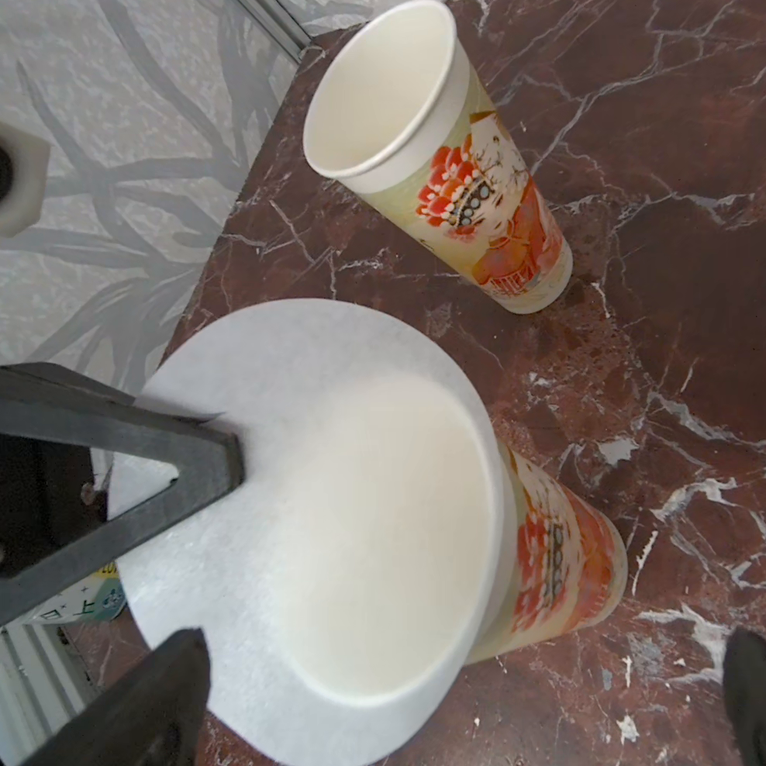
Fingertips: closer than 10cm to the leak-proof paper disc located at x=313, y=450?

yes

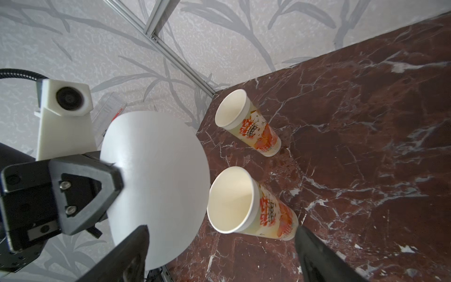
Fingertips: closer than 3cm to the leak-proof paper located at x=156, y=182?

no

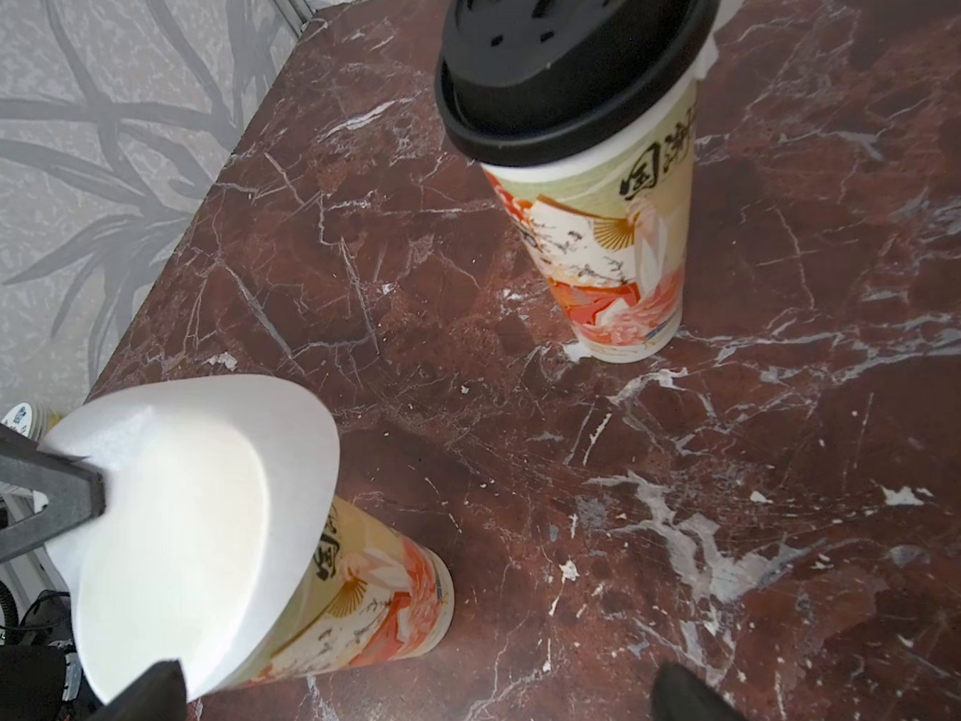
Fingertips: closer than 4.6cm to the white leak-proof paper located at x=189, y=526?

no

